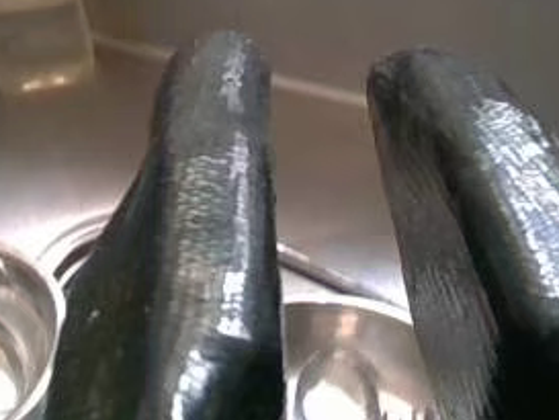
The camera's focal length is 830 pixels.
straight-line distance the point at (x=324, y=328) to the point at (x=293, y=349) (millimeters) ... 19
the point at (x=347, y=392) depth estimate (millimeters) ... 410
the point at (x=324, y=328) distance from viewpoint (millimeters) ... 424
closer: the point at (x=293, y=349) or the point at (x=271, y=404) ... point at (x=271, y=404)
